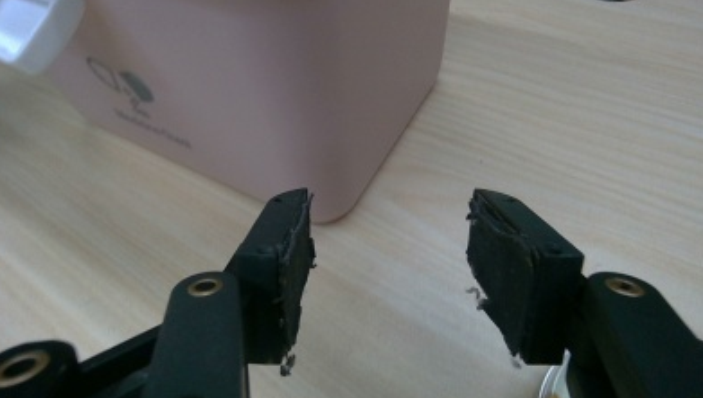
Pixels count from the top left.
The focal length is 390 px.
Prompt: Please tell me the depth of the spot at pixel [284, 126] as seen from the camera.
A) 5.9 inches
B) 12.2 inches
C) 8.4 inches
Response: A

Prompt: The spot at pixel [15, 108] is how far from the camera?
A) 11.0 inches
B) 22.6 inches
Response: A

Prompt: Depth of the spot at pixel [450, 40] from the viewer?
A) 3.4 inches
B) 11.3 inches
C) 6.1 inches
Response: B

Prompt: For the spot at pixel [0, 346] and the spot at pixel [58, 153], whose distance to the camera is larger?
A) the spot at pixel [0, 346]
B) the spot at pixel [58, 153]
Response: B

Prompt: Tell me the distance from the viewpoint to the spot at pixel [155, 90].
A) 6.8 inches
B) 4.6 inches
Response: A

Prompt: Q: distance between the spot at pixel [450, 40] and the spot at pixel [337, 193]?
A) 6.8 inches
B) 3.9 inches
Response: A

